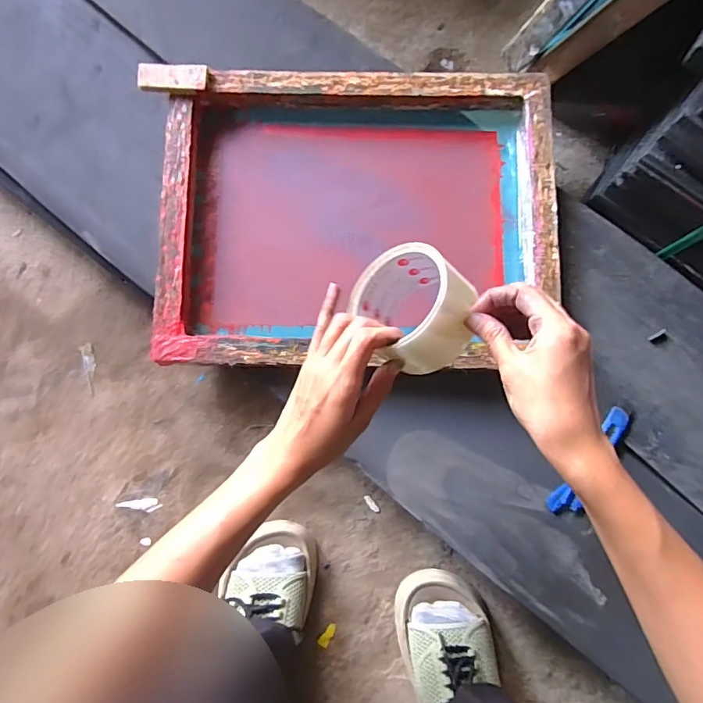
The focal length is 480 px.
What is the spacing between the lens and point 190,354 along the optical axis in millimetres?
538

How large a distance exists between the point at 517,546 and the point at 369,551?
170mm

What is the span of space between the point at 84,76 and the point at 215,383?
43.6cm

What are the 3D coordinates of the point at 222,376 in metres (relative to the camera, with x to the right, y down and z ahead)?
(-0.161, 0.032, 0.601)

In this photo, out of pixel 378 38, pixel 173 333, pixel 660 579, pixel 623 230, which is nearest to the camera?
pixel 660 579

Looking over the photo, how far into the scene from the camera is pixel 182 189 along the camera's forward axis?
56.2 cm

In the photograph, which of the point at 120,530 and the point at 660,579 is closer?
the point at 660,579

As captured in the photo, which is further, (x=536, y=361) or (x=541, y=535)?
(x=541, y=535)

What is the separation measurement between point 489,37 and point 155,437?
72.6 centimetres

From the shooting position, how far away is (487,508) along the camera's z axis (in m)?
0.533

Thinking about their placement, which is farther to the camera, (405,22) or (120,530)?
(405,22)

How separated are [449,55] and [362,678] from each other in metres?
0.831

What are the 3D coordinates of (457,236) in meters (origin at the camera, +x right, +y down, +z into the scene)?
(0.127, -0.138, 0.579)

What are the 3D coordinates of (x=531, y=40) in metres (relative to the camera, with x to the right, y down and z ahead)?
(0.217, -0.374, 0.579)

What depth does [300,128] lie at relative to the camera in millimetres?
603

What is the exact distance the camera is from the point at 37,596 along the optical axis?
0.569 metres

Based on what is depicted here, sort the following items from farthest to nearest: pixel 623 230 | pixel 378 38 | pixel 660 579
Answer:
pixel 378 38
pixel 623 230
pixel 660 579

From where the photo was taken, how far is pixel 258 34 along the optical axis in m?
0.627

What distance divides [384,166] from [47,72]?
1.509 feet

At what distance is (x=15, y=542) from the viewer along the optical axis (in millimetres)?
576

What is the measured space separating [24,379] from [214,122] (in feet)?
1.311

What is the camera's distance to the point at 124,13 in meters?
0.629

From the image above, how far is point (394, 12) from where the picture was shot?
2.302 feet
